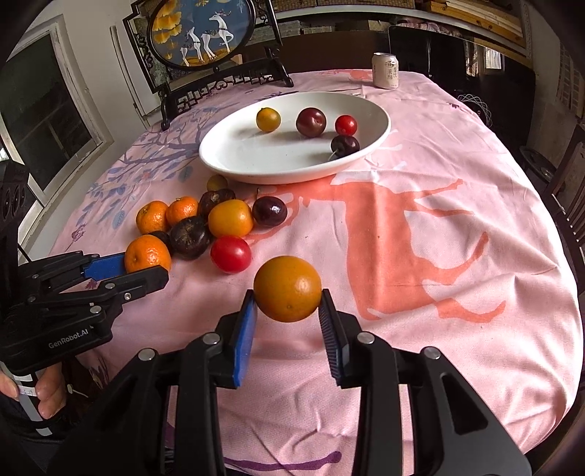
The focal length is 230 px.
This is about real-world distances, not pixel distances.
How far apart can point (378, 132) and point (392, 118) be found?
0.114 m

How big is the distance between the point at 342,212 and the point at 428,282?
9.6 cm

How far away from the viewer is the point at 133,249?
14.3 cm

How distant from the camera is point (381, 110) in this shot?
0.249m

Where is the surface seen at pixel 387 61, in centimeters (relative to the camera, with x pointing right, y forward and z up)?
(22.0, 35.1, 39.7)

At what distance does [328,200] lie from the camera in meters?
0.208

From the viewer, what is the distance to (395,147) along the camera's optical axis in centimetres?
24.1

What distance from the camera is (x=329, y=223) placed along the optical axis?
19.1 centimetres

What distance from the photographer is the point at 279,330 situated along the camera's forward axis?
0.141m

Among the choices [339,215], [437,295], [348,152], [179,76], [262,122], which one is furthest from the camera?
[179,76]

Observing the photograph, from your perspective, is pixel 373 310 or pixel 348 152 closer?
pixel 373 310

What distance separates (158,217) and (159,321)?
0.110 meters

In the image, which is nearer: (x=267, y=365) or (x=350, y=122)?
(x=267, y=365)

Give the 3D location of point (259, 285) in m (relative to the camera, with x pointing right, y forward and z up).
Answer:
(-0.015, 0.112, -0.024)

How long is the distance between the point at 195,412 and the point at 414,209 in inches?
8.17

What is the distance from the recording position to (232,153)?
28.8 cm

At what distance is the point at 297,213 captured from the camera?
0.206m

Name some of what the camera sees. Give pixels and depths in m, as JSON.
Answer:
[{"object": "yellow-orange fruit", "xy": [288, 288], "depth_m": 0.105}, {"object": "dark stand", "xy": [226, 80], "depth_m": 0.518}]
